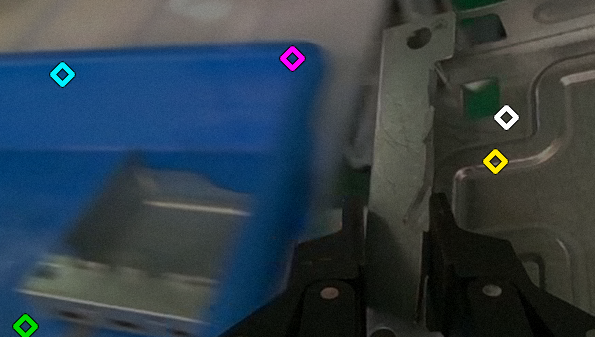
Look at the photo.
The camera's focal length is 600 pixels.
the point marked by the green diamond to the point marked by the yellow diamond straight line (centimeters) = 27.2
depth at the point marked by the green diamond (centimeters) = 33.4
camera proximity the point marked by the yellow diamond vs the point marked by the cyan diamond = point marked by the yellow diamond
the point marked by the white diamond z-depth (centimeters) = 18.8
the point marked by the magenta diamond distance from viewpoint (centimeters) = 33.3
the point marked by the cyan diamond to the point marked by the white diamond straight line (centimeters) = 29.8
